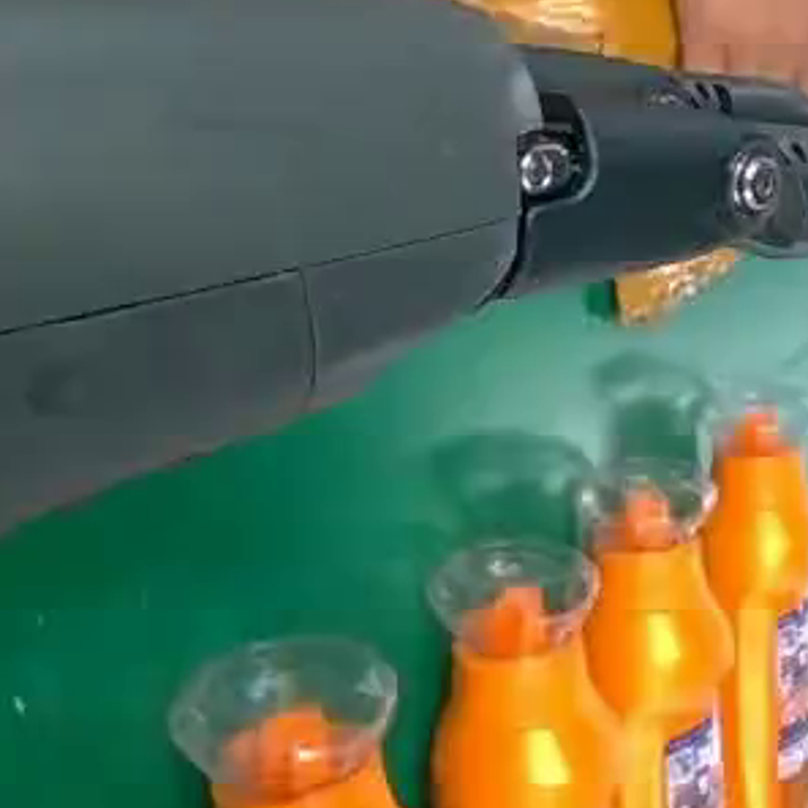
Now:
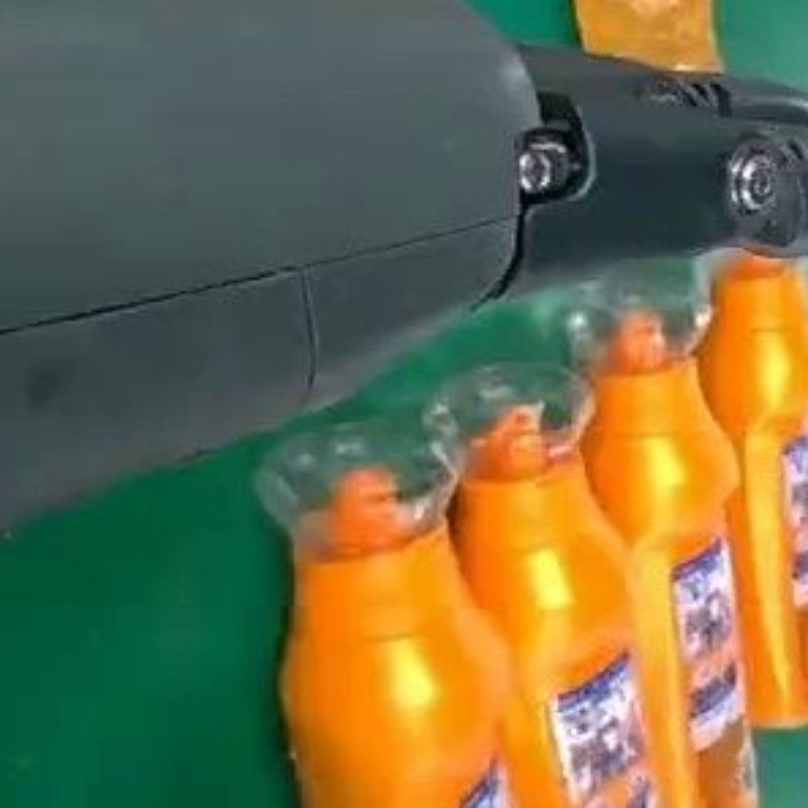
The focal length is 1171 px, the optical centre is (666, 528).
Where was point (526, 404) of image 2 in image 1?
[533, 583]
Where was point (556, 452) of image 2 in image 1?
[559, 633]
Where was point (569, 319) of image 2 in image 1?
[579, 495]
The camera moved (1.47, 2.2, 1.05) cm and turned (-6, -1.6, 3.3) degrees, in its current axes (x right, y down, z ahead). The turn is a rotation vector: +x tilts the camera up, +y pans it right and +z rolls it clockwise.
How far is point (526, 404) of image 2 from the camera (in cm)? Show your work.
Same point in image 1: (533, 583)
Lens distortion: small
Without the rotation = (533, 583) rotated by (6, 1.6, -3.3) degrees = (566, 467)
Disparity in y = 467 − 404 = 63 px
Pixels from centre = 467 − 528 = -61 px
Depth = (focal length × move down − pixels from centre × move ahead) / disparity = (1171 × 2.2 − (-61) × 1.05) / 63 = (2576.2 − (-64.05)) / 63 = 2640.25 / 63 = 41.9 cm
